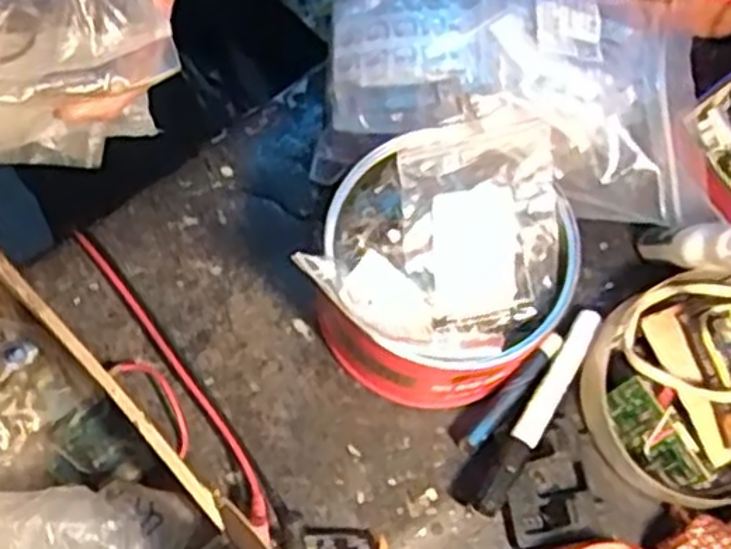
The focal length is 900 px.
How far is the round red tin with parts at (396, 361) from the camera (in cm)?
47.3
